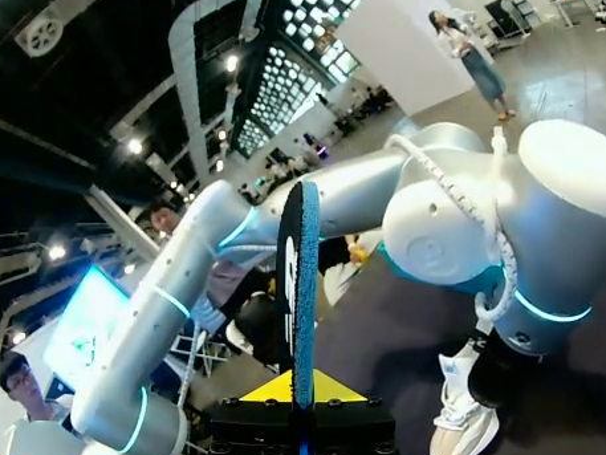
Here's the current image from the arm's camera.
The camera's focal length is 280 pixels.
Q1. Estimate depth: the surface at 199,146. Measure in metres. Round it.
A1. Depth: 7.26 m.

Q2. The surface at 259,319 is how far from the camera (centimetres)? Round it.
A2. It's roughly 165 cm from the lens.

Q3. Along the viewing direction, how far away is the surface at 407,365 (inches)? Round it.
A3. 23 in from the camera.

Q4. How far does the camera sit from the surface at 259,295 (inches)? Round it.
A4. Estimated at 70 in.

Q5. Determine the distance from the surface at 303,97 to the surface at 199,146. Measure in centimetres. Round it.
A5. That's roughly 315 cm.

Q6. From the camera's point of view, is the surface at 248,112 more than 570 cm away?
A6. Yep

